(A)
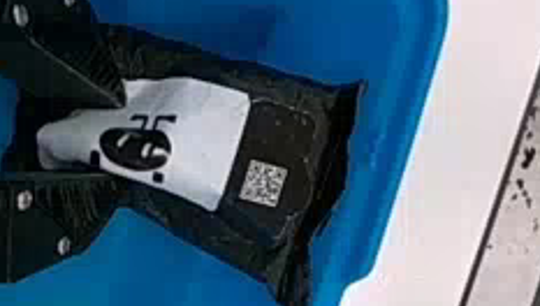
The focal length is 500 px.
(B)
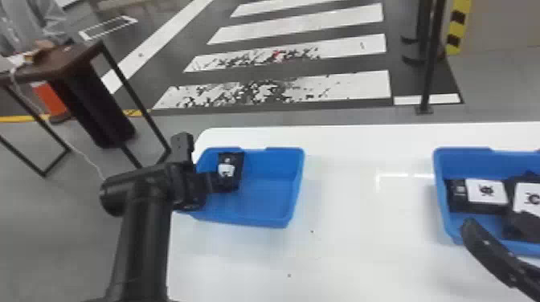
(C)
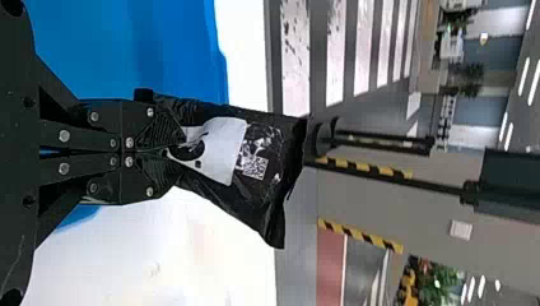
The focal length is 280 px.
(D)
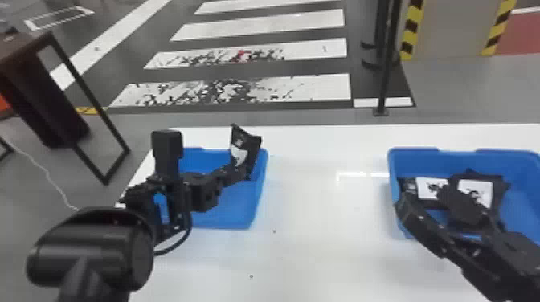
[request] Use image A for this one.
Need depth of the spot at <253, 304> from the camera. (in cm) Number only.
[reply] 21.1
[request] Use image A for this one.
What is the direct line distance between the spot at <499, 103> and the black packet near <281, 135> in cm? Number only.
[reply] 19.3
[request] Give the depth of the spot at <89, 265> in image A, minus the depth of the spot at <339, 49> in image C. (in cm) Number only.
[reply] -236.9
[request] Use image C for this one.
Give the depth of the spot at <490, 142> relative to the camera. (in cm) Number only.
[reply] 987.4
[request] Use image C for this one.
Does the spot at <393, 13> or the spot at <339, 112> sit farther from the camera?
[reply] spot at <393, 13>
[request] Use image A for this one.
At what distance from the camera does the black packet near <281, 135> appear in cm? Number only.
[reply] 19.2
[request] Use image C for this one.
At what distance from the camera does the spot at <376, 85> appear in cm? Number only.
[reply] 379.3
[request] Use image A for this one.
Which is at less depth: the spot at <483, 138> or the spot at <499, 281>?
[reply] spot at <483, 138>
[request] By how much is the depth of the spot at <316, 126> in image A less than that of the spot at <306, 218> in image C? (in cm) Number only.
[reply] 235.3
